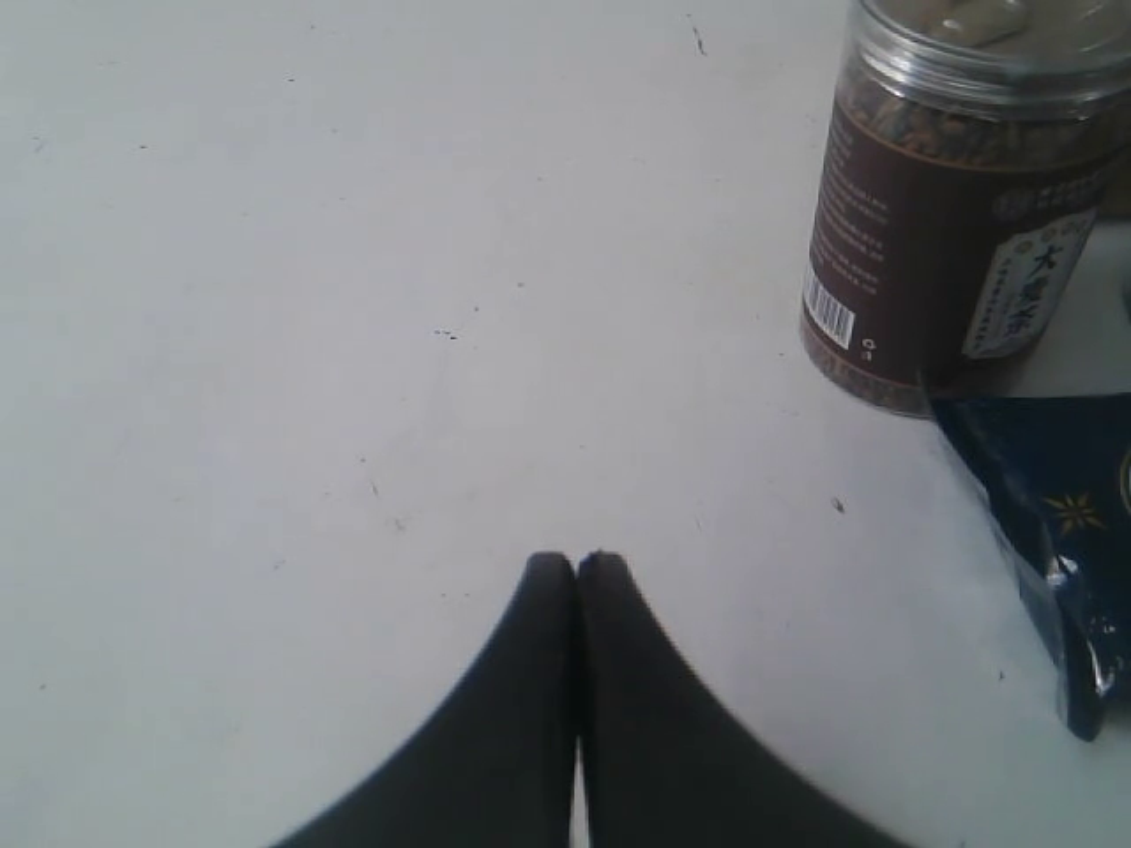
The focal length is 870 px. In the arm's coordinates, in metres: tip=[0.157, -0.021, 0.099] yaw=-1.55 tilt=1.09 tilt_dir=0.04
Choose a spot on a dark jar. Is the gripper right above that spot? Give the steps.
Dark jar: at (955, 212)
Where the gripper would land: (589, 841)
Error right in the picture: about 0.094 m
Error up in the picture: about 0.119 m
Picture right, in the arm's axes = (cos(yaw), sin(yaw)) = (cos(-1.55), sin(-1.55)) = (0.021, -1.000)
Picture up, in the arm's axes = (-sin(yaw), cos(yaw)) = (1.000, 0.021)
Move = error right * picture right + error up * picture up = 0.094 * (0.021, -1.000) + 0.119 * (1.000, 0.021) = (0.121, -0.092) m
Goal = tip + move = (0.157, -0.021) + (0.121, -0.092) = (0.278, -0.113) m
Length of the move = sqrt(0.121^2 + (-0.092)^2) = 0.152 m
Lined up (within 0.02 m)? 0.152 >= 0.02, so no
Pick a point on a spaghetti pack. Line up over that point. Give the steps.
Spaghetti pack: at (1062, 564)
Where the gripper would land: (589, 841)
Error right in the picture: about 0.115 m
Error up in the picture: about 0.052 m
Picture right, in the arm's axes = (cos(yaw), sin(yaw)) = (cos(-1.55), sin(-1.55)) = (0.021, -1.000)
Picture up, in the arm's axes = (-sin(yaw), cos(yaw)) = (1.000, 0.021)
Move = error right * picture right + error up * picture up = 0.115 * (0.021, -1.000) + 0.052 * (1.000, 0.021) = (0.054, -0.114) m
Goal = tip + move = (0.157, -0.021) + (0.054, -0.114) = (0.211, -0.135) m
Length of the move = sqrt(0.054^2 + (-0.114)^2) = 0.126 m
Lined up before the move (within 0.02 m)? 0.126 >= 0.02, so no
